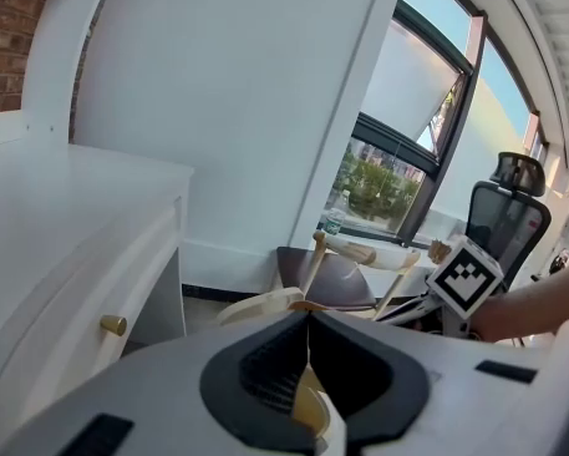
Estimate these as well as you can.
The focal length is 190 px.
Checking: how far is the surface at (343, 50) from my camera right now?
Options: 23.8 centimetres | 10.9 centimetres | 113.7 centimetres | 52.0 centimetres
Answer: 52.0 centimetres
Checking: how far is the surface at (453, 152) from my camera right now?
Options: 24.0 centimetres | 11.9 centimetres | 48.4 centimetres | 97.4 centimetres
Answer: 97.4 centimetres
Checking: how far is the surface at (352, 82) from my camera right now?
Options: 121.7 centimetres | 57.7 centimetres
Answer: 57.7 centimetres
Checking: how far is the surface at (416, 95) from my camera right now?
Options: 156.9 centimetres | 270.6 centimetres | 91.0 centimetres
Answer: 91.0 centimetres
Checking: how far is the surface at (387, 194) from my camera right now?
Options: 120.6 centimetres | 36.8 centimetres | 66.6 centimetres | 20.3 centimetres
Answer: 120.6 centimetres
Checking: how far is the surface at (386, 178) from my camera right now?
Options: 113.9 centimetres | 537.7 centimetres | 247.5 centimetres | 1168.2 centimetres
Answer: 113.9 centimetres
